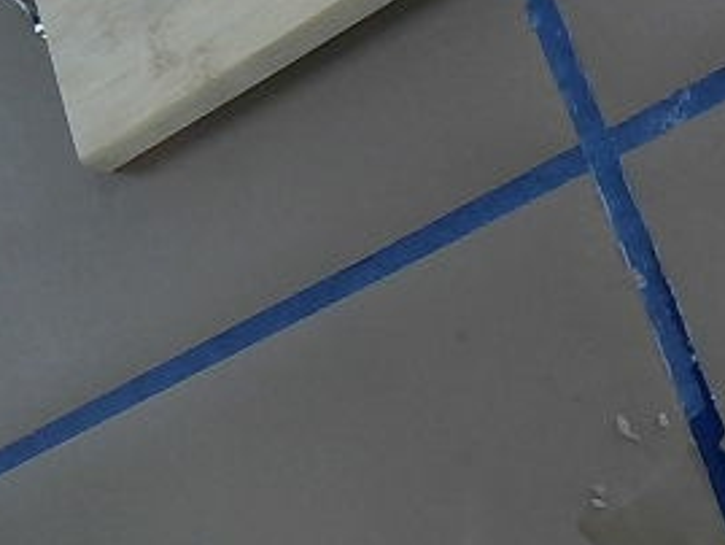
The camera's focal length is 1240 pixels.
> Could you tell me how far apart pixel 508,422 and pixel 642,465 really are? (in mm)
49 millimetres
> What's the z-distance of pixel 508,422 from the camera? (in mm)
406 millimetres
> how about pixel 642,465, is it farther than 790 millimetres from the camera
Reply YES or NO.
NO
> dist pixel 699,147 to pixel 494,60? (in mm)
79 millimetres
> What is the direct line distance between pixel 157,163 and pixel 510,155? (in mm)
151 millimetres
